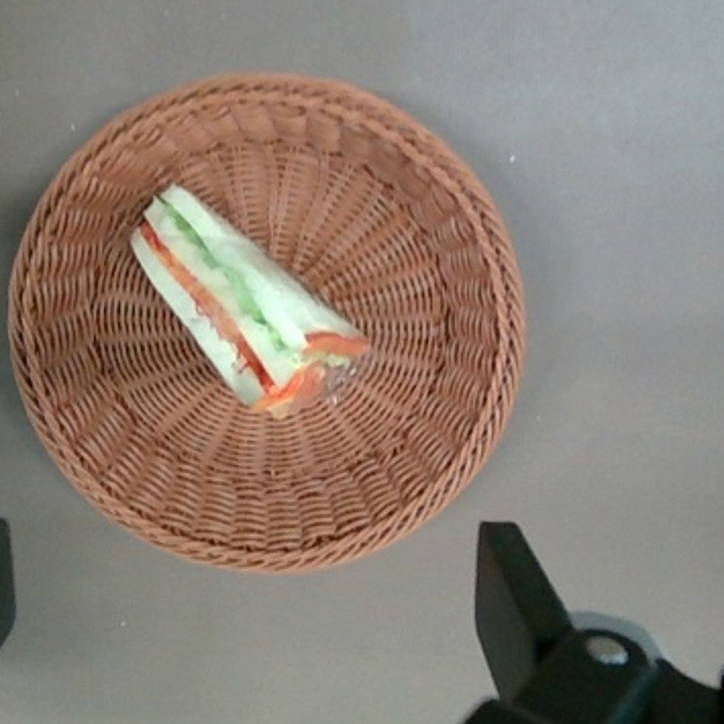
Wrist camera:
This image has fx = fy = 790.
Query: Measured against the basket near (90, 392), does the sandwich near (243, 296) sit left or right in the frame?
Result: Right
Query: Is the basket near (90, 392) skinnier than 0.43 m?
Result: Yes
